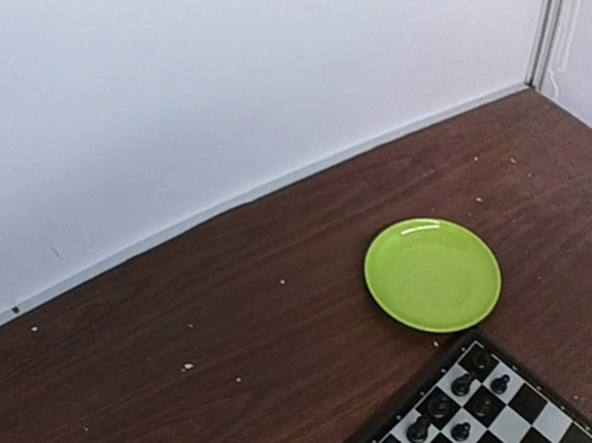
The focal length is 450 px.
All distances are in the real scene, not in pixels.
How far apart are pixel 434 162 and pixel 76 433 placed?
56.0 centimetres

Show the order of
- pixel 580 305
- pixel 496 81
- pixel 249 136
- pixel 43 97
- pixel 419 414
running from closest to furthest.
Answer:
pixel 419 414 < pixel 43 97 < pixel 580 305 < pixel 249 136 < pixel 496 81

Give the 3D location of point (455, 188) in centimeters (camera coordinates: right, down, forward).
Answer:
(21.3, -4.7, 57.3)

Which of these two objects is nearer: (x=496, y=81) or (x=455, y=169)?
(x=455, y=169)

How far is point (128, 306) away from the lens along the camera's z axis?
0.481 metres

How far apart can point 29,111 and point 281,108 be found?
0.988 ft

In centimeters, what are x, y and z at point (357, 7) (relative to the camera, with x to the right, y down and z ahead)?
(7.6, -27.0, 52.0)

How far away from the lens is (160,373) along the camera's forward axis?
1.384 ft

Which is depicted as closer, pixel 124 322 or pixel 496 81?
pixel 124 322

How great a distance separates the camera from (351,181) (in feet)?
1.947

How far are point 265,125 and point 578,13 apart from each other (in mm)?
608

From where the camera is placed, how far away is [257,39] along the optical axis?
1.586 feet

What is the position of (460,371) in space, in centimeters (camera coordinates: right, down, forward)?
(15.5, 13.8, 38.2)

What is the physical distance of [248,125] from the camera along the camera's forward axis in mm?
549

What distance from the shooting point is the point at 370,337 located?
0.435 meters

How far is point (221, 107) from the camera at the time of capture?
515mm

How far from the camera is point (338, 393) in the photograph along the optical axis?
0.396 m

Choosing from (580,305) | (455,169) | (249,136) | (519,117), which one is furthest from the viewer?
(519,117)

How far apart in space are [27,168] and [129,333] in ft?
0.706

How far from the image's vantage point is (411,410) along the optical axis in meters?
0.362

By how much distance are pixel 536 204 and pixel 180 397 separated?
1.640 ft

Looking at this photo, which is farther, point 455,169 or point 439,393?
point 455,169

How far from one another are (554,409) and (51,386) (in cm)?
51.5
